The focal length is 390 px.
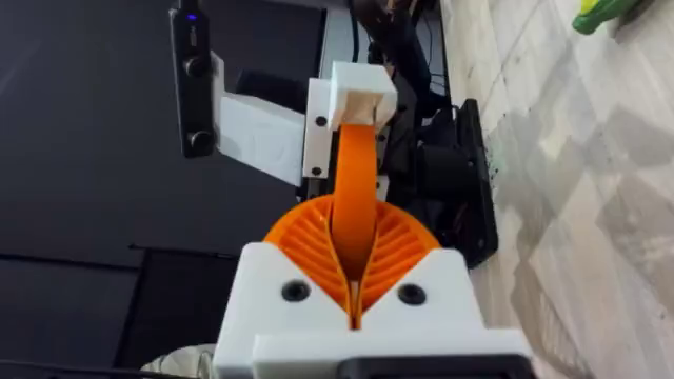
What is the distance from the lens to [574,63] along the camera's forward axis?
0.978 feet

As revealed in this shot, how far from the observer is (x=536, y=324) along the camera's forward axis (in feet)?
1.00

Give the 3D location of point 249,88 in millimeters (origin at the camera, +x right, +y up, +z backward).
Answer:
(-83, 85, -345)

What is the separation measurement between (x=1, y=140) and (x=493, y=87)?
10.647 ft

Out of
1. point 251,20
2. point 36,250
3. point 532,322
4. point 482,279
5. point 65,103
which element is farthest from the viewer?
point 251,20

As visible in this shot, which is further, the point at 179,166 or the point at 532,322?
the point at 179,166

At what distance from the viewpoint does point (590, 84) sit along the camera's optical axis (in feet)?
0.91

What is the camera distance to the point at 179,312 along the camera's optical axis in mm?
1835

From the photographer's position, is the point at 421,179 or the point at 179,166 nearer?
the point at 421,179

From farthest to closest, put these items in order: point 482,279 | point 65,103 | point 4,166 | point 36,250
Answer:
1. point 65,103
2. point 4,166
3. point 36,250
4. point 482,279

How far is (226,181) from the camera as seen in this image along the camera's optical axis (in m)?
2.60

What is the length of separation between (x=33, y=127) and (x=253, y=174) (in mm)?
1533

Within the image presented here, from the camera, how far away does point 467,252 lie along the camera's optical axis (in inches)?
16.66

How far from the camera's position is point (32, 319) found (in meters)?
2.12

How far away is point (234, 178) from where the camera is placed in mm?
2614

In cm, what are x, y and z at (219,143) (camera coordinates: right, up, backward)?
(-10.9, 3.6, -34.6)

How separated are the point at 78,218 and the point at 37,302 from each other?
1.695ft

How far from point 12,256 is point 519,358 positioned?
9.694 feet

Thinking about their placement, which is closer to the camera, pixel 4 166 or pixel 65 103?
pixel 4 166

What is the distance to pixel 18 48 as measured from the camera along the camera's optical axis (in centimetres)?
287.4

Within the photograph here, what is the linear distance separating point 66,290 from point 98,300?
194mm

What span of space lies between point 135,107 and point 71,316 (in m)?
1.43

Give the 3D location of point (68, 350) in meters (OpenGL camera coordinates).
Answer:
(-1.470, -0.899, -2.075)
